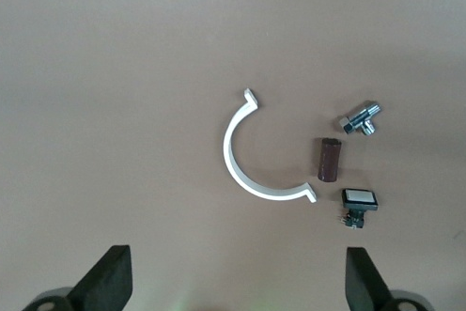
From the camera's viewpoint, is the small metal fitting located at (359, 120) to the left of the gripper?
A. No
B. Yes
A

If the fingertips moved straight toward the dark cylinder and could travel 0.26 metres, would they fall short of it?
A. No
B. Yes
B

Should the gripper move up or down in the image if it needs to get away from the small metal fitting?
A. down
B. up
A

